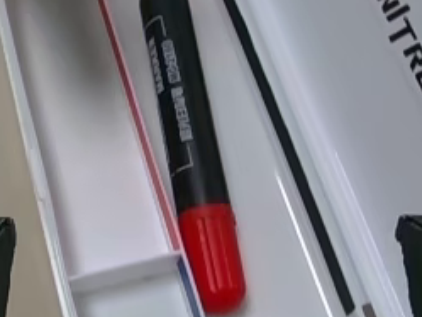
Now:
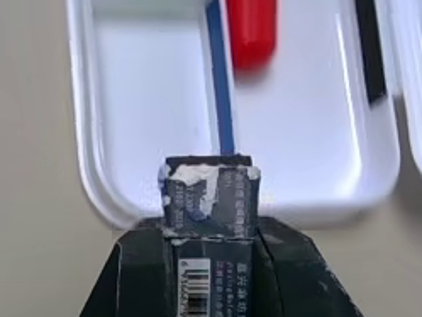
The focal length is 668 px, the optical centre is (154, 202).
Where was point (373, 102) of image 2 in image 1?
[349, 314]
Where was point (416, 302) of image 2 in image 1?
out of view
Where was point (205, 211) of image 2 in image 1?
out of view
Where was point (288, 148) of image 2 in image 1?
out of view
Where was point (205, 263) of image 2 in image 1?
out of view
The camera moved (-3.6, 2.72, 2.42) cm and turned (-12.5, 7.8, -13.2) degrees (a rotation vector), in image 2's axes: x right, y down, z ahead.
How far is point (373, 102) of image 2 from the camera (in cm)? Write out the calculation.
Same point in image 1: (349, 314)
Lens distortion: small
With the camera's turn undone = (349, 314) rotated by (12.5, -7.8, 13.2) degrees = (239, 197)
Disparity in x = 239 - 373 = -134 px
Pixels from centre = 239 - 154 = 85 px
Depth = (focal length × move right - pixels from centre × move ahead) / disparity = (668 × (-3.6) - 85 × 2.42) / (-134) = (-2404.8 - 205.7) / (-134) = -2610.5 / (-134) = 19.5 cm
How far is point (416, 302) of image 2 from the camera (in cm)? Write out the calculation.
Same point in image 1: out of view, so can't triangulate
Depth by eye ≈ 19.8 cm
